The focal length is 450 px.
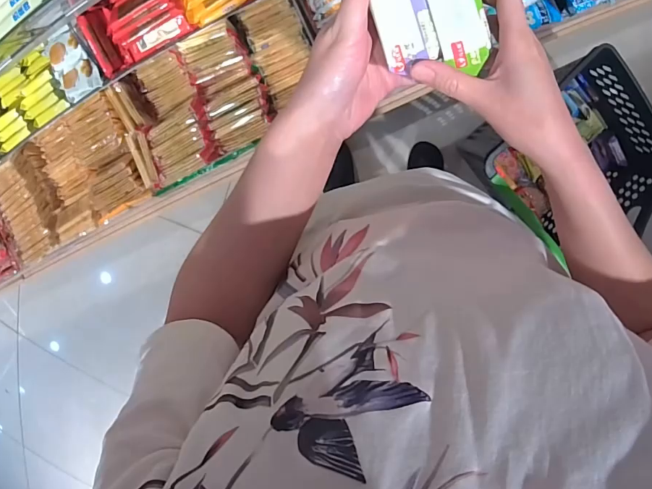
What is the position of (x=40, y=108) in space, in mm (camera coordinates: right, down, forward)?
(-516, -227, 649)

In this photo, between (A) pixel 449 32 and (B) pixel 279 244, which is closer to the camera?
(A) pixel 449 32

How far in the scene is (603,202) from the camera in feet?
0.92

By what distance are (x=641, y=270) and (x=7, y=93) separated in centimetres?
103.9

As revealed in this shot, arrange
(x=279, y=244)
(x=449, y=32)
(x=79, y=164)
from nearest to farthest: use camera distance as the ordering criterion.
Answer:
(x=449, y=32) → (x=279, y=244) → (x=79, y=164)

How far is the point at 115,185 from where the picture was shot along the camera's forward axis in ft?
2.78

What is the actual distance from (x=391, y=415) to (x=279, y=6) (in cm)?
81.1

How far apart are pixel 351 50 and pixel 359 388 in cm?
21.2

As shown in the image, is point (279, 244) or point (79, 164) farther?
point (79, 164)

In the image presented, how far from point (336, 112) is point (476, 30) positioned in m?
0.12

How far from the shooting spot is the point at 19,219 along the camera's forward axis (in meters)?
0.88

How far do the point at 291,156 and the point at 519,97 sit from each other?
0.540 ft

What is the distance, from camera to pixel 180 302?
1.187ft

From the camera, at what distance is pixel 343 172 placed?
1.38m

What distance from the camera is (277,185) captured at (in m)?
0.32

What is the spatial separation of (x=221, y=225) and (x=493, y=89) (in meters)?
0.23

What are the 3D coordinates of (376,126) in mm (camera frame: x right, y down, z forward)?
(149, -349, 1281)

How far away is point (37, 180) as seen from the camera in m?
0.91

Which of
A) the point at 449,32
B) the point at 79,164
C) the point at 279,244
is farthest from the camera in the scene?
the point at 79,164

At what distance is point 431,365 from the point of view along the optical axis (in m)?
0.20

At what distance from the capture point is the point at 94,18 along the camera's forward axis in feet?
1.89

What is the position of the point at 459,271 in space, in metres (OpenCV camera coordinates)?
(0.080, 0.017, 0.260)
